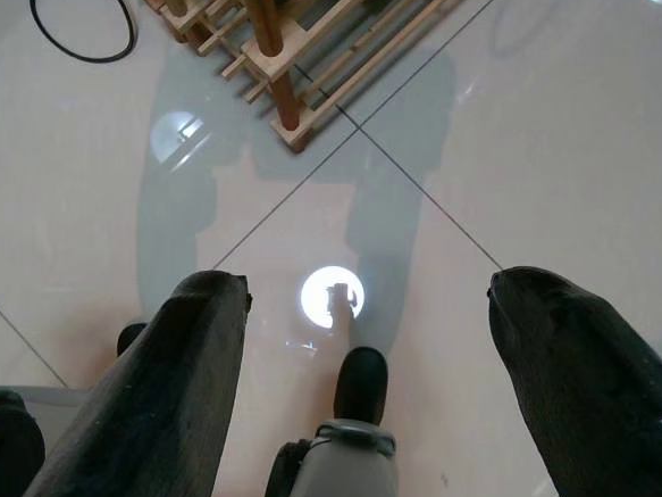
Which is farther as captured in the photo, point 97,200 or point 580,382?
point 97,200

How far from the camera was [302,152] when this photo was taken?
0.692 m

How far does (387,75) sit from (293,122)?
210 millimetres

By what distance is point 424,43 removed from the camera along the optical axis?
2.298 feet

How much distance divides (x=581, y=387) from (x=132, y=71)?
2.562ft

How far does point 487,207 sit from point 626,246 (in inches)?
8.17

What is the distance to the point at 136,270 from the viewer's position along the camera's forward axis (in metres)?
0.686

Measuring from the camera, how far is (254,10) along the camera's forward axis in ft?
1.177

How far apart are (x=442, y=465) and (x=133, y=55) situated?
2.526 feet

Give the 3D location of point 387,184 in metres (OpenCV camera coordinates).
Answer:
(0.085, -0.096, 0.685)

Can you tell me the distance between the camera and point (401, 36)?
65.5cm

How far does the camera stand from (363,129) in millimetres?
692

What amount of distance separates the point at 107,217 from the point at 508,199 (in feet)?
1.989

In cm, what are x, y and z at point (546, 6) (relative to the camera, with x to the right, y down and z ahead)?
(33.4, -37.4, 70.2)

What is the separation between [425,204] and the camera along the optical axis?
681mm

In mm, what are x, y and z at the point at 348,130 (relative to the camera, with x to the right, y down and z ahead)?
(26, -180, 693)

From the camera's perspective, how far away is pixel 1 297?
2.257 feet

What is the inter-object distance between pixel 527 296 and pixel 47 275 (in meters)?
0.766

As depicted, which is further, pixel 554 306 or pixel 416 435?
pixel 416 435

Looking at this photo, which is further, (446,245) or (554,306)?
(446,245)

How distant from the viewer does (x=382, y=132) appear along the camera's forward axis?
2.268ft
